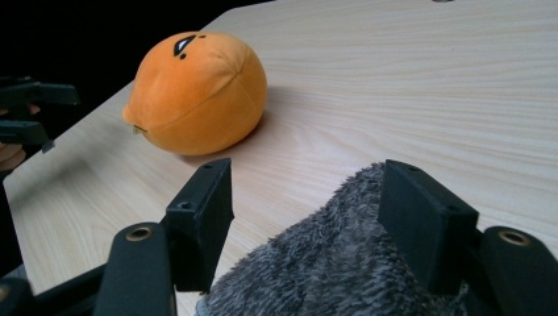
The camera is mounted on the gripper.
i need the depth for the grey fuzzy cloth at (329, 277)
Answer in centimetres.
It's about 11.6 cm away.

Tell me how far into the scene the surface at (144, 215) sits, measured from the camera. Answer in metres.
That's 0.268 m.

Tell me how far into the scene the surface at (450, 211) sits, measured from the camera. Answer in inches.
Close to 2.5 in.

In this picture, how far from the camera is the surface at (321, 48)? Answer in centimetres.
It's roughly 36.8 cm from the lens.

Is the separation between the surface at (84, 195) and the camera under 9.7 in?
No

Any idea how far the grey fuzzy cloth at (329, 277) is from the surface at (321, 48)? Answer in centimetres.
Estimated: 31.8 cm.

